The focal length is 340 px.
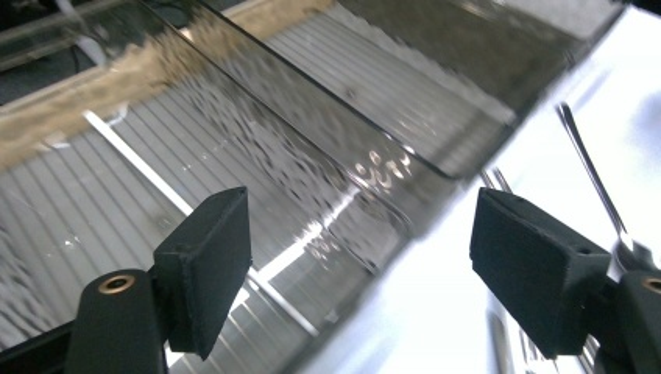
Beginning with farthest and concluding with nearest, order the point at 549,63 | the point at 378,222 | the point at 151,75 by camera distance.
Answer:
the point at 151,75
the point at 549,63
the point at 378,222

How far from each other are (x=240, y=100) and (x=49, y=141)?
0.535 feet

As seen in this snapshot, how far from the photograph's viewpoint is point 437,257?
0.743ft

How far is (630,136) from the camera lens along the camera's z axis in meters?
0.301

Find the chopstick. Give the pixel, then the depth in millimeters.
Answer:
(137, 159), 250 millimeters

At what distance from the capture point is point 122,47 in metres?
0.255

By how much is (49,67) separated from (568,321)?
0.313m

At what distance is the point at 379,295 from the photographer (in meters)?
0.211

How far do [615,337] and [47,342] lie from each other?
0.327 feet

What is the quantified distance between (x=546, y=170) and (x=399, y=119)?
125mm

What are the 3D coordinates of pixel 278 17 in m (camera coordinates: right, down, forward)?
(-0.053, -0.173, 0.345)

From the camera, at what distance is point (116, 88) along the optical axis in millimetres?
268

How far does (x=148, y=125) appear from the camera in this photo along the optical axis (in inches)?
10.56

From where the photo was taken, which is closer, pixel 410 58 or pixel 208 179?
pixel 208 179

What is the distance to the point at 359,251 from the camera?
0.222 metres

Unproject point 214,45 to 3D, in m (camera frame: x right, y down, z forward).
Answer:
(-0.090, -0.109, 0.261)

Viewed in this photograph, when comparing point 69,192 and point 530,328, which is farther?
point 69,192

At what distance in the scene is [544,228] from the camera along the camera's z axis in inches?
2.91
